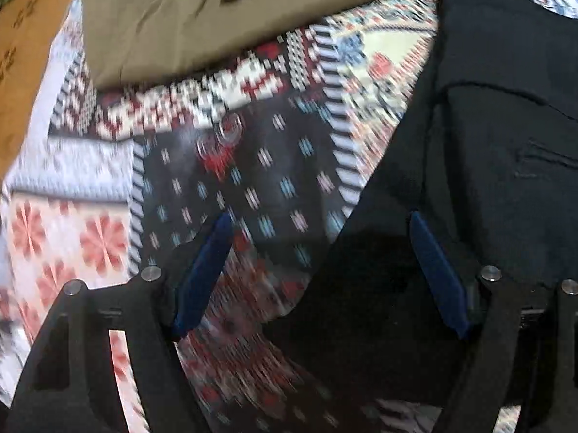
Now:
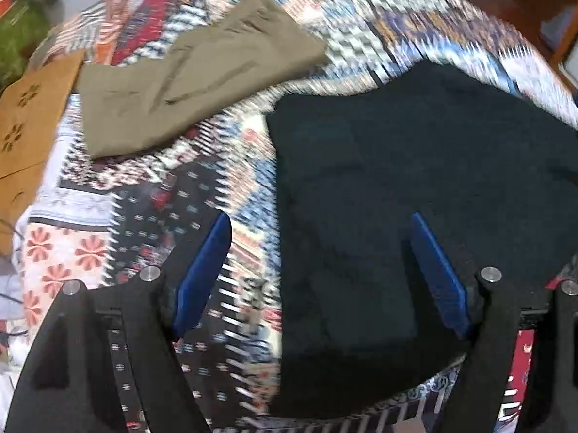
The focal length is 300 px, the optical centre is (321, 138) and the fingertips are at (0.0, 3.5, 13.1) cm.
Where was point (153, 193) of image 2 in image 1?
[200, 147]
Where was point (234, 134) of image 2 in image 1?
[353, 59]
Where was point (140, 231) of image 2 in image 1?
[181, 213]
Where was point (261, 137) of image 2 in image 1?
[403, 72]
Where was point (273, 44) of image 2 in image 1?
out of view
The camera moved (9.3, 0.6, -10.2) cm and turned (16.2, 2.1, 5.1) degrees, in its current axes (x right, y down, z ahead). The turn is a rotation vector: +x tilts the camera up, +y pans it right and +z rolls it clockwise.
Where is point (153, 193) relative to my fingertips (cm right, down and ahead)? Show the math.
Same point in image 1: (200, 147)
Lens distortion: too large to triangulate
Depth by eye ≈ 27.1 cm
Right of the camera ≈ -17.4 cm
Down from the camera ≈ 5.7 cm
From the fingertips = (right, down, depth) - fingertips = (-17.4, 5.7, 27.1) - (0.0, 3.5, 13.1) = (-17.4, 2.2, 14.0) cm
Between the fingers? no
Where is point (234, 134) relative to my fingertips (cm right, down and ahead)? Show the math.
Same point in image 1: (353, 59)
Lens distortion: small
Without the rotation = (353, 59) rotated by (-16.2, -2.1, -5.1) degrees = (338, 144)
Parallax in x = 338 - 234 = 104 px
Pixels from centre = 338 - 321 = 17 px
Depth = (focal length × move right - pixels from centre × move ahead) / parallax = (300 × 9.3 - 17 × (-10.2)) / 104 = (2790 - (-173.4)) / 104 = 2963.4 / 104 = 28.5 cm
Right of the camera ≈ -8.5 cm
Down from the camera ≈ -0.4 cm
From the fingertips = (right, down, depth) - fingertips = (-8.5, -0.4, 28.5) - (0.0, 3.5, 13.1) = (-8.5, -3.9, 15.4) cm
Between the fingers? no
